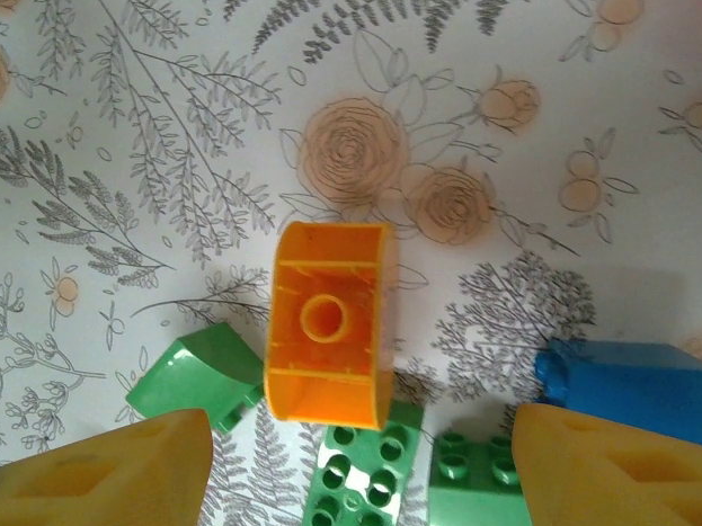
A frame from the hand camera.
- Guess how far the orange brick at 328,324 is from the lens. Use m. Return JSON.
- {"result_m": 0.127}
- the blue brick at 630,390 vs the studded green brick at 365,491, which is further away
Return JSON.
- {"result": "studded green brick"}
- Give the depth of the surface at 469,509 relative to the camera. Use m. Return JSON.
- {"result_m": 0.127}
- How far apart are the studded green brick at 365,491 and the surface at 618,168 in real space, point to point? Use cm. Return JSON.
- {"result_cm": 13.6}
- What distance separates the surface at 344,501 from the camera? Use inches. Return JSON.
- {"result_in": 5.8}
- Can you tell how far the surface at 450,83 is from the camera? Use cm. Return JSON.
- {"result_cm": 15.3}
